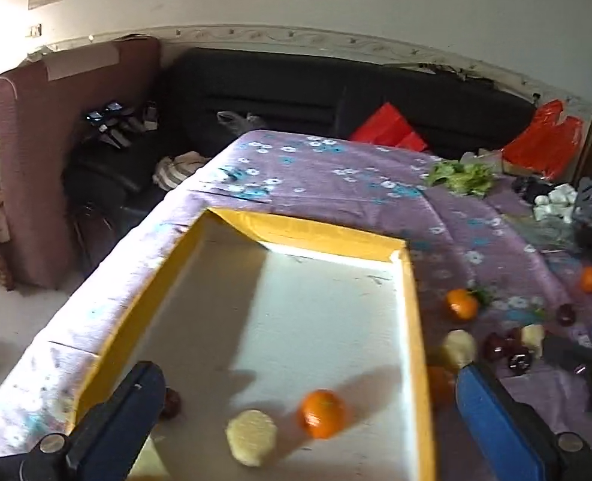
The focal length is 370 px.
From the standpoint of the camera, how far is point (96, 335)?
0.915 feet

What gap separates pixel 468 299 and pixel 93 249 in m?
1.405

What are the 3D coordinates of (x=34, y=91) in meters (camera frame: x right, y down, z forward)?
(-0.859, -0.496, 0.911)

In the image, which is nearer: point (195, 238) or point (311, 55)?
point (195, 238)

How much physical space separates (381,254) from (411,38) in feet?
5.068

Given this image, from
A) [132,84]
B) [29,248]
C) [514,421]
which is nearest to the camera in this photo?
[514,421]

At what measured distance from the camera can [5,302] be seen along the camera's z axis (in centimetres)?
121.3

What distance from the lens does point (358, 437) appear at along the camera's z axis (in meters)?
0.236

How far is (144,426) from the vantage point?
8.9 centimetres

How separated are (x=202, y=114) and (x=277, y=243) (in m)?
1.282

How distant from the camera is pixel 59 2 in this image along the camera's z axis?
153.1 cm

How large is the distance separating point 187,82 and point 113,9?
77.1 centimetres

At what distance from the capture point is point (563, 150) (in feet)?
3.495

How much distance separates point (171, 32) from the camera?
5.309ft

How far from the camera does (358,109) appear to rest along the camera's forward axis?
1.460 meters

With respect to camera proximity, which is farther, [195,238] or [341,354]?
[195,238]

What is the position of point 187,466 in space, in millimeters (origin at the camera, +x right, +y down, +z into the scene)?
(-74, 148, 203)

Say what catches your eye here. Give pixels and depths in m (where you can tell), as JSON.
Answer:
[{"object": "yellow-rimmed tray", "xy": [420, 398], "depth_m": 0.235}, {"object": "dark red apple", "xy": [172, 403]}, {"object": "orange", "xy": [323, 414], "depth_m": 0.225}]
